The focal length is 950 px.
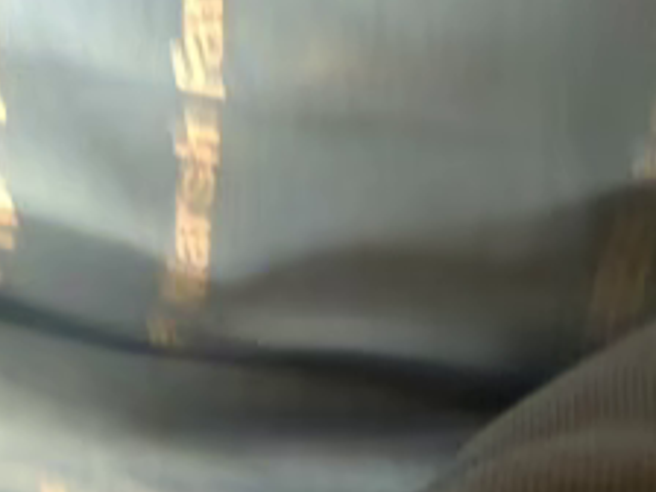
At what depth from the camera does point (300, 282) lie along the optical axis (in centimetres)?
13.9

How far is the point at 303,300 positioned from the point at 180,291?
0.74 inches

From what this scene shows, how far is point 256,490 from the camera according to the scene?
15.1 centimetres

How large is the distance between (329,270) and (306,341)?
12mm

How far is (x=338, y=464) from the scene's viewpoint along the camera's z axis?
0.15m

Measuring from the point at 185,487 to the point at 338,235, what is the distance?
0.169 feet

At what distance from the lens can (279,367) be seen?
14.6 centimetres

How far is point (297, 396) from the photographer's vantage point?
14.6cm

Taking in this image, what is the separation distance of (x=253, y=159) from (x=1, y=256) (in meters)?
0.04

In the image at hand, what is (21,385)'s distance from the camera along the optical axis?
0.15m

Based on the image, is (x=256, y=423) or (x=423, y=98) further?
(x=256, y=423)

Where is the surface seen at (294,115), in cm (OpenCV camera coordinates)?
(-0.4, -1.7, 12.7)

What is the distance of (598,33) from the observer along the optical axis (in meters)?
0.12

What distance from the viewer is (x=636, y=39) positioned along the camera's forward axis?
11.7cm

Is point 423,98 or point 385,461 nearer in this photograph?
point 423,98

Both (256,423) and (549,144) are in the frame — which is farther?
(256,423)

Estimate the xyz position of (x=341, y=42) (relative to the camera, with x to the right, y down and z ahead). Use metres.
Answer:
(0.002, -0.025, 0.121)

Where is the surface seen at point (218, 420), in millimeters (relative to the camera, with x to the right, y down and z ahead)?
(-17, 28, 149)

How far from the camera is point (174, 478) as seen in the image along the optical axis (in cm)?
15.3

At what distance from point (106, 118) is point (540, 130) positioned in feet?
0.19
